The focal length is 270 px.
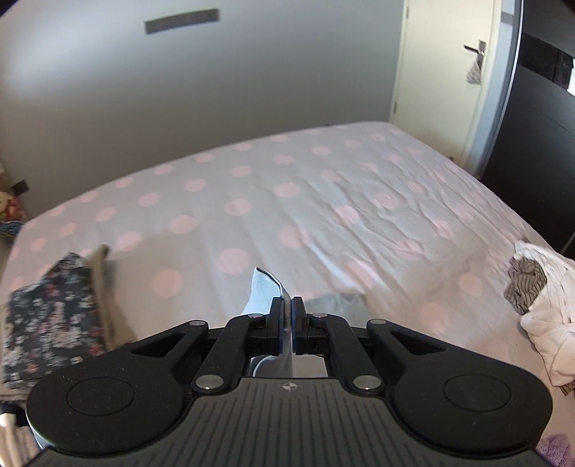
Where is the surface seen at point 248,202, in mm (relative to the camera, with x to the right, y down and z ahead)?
(-103, -91, 651)

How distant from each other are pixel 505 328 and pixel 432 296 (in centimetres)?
19.9

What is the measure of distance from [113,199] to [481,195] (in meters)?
1.178

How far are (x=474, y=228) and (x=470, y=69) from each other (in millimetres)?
1372

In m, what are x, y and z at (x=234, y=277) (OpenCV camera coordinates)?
(-0.106, 0.074, 0.496)

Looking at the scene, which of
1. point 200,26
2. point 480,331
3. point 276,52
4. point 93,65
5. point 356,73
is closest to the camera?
point 480,331

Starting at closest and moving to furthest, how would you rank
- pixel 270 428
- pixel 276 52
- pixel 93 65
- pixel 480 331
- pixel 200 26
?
pixel 270 428
pixel 480 331
pixel 93 65
pixel 200 26
pixel 276 52

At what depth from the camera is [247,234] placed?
0.576 m

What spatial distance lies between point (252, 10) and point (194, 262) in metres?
1.329

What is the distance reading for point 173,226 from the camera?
58.4 cm

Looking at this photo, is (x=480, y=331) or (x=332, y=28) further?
(x=332, y=28)

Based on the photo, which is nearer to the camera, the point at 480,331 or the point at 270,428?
the point at 270,428

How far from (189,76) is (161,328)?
1.224 m

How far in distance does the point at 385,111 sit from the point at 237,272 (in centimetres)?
188.4

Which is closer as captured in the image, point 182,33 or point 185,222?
point 185,222

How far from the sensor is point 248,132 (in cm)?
144.5

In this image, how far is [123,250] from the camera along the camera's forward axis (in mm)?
526

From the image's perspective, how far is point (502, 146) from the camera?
1235mm

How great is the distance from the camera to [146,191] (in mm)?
682

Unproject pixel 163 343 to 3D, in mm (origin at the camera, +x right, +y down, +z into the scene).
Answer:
(-43, 36, 78)

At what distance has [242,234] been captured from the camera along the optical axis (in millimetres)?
573

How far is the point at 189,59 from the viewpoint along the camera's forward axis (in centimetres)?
104.1

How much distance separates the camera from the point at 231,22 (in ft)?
3.297
